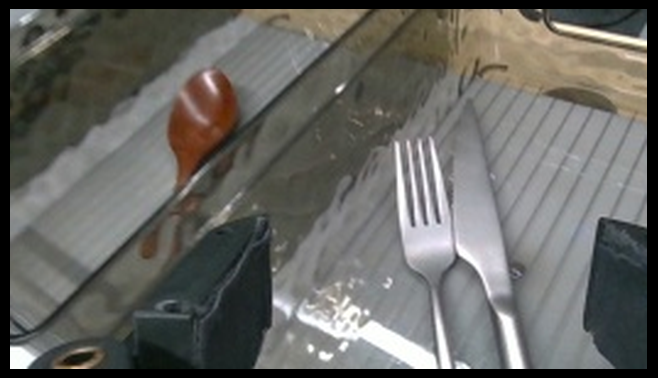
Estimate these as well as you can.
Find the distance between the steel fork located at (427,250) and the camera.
23.3 cm
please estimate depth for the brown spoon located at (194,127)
30.9 cm
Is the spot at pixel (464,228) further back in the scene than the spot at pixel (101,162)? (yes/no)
no
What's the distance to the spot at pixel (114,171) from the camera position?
32.4 cm
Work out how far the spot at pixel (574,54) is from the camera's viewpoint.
27.0 cm
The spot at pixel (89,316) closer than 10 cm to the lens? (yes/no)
no
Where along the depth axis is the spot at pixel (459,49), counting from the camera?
28.1 cm
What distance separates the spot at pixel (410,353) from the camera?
20.6 cm
